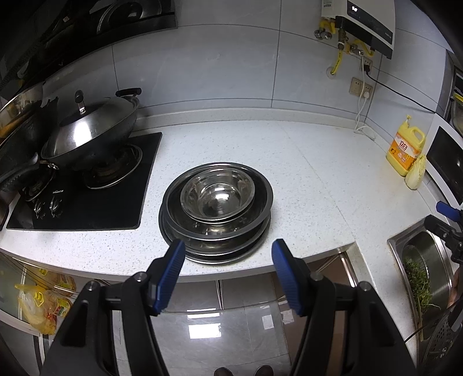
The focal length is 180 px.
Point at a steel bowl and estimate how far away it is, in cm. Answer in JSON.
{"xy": [218, 197], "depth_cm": 33.1}
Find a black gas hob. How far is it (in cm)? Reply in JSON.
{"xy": [87, 197], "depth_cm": 35.0}
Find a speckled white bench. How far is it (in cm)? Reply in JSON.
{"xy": [318, 188], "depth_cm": 39.9}
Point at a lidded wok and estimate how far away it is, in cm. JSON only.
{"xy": [90, 136], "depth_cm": 26.7}
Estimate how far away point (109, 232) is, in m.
0.30
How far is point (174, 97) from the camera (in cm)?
55.1
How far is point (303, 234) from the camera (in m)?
0.31
